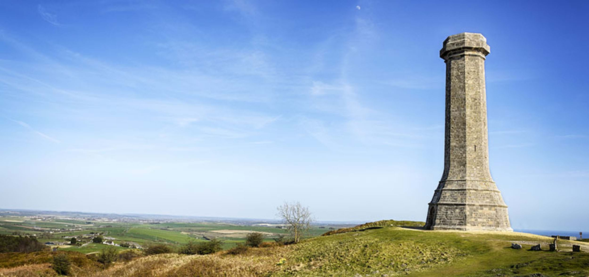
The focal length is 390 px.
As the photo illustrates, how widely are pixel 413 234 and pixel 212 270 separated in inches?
627

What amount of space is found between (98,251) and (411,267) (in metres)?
47.2

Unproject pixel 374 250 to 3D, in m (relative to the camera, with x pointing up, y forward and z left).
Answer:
(-7.91, 27.38, -5.65)

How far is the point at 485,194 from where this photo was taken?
33.3 m

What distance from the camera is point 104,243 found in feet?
241

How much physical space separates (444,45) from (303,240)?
24.1 meters

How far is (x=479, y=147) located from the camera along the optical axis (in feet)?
115

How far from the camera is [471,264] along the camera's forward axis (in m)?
21.2

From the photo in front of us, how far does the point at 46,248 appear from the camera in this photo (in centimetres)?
5331

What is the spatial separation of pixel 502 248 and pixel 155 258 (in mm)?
27768

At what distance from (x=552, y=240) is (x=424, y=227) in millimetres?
11595

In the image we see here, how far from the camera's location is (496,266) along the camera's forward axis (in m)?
19.8

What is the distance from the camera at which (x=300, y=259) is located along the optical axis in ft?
95.3

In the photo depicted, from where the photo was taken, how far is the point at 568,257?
19500mm

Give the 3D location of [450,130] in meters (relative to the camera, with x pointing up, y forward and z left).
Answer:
(0.76, 36.31, -14.65)

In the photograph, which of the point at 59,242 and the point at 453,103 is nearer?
the point at 453,103

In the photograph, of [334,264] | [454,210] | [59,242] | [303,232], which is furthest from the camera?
[59,242]

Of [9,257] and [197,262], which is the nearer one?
[197,262]

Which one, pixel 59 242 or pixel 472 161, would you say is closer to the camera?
pixel 472 161

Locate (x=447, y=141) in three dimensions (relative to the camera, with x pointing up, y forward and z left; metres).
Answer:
(-0.26, 36.62, -14.49)

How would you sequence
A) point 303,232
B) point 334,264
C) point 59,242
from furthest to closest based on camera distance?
point 59,242, point 303,232, point 334,264

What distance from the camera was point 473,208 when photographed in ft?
107

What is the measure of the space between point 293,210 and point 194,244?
11684 millimetres
